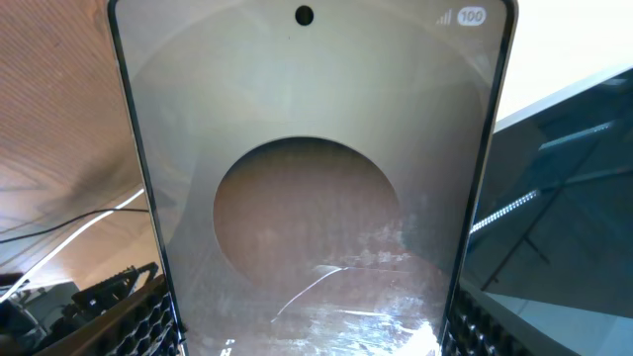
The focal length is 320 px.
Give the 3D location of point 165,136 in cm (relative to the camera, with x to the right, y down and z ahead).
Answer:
(-3.5, -0.9, 7.3)

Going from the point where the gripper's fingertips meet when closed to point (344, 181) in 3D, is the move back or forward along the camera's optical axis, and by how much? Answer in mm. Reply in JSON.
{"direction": "back", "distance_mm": 20}

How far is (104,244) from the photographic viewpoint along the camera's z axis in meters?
0.70

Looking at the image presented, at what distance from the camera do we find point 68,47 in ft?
0.98

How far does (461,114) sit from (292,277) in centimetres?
5.8

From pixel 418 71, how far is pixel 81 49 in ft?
1.20

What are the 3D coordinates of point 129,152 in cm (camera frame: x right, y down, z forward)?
(-32.0, -4.3, 53.9)

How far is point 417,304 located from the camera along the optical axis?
8.8cm

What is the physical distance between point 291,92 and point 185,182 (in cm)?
3.3

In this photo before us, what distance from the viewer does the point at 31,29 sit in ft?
0.85

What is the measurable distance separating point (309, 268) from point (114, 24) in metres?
0.07

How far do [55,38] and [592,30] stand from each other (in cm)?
50.8

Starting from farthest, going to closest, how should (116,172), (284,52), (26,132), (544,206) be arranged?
(544,206)
(116,172)
(26,132)
(284,52)

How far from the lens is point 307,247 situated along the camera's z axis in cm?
8.2

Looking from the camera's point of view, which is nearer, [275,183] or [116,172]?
[275,183]

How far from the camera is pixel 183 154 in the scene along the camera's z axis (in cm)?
7.4

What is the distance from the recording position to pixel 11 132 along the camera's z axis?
33.1 cm

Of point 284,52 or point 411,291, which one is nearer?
point 284,52

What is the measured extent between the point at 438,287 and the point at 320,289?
32mm

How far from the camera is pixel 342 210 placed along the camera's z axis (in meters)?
0.08

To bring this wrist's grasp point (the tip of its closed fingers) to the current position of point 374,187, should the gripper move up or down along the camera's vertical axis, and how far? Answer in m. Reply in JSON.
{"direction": "up", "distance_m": 0.032}

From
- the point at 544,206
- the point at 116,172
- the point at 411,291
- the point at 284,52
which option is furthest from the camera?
the point at 544,206

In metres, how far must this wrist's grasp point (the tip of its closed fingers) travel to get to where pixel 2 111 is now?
0.38

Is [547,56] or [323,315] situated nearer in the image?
[323,315]

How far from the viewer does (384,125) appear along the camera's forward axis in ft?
0.23

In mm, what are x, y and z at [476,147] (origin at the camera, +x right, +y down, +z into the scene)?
(35, -7, 71)

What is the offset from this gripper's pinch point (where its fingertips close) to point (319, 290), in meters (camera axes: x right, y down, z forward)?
(0.001, -0.003, -0.008)
